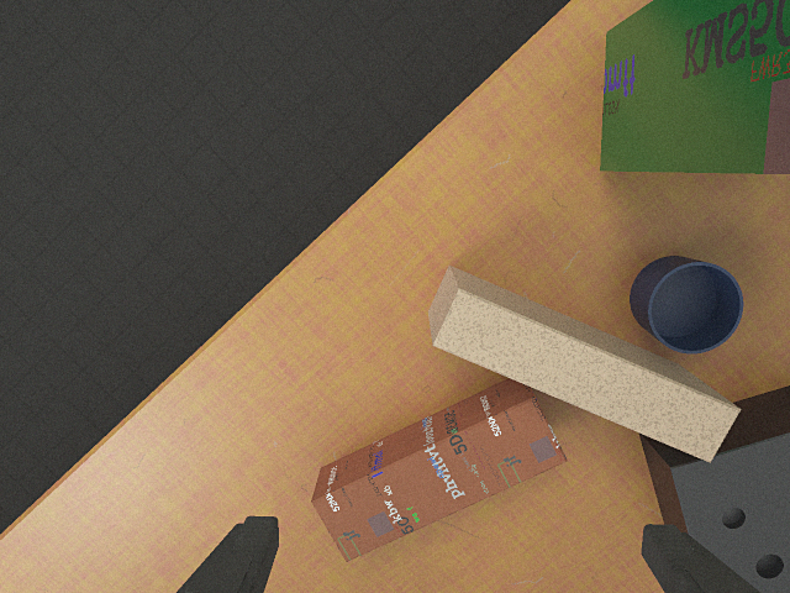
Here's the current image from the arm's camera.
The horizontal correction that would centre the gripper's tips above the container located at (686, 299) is 9.8 centimeters.
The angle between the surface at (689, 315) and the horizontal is 0°.
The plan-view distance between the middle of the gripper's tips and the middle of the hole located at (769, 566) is 14.0 centimeters.
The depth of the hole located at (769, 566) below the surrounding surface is 0.4 centimeters.
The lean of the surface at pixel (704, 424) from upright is 90°.
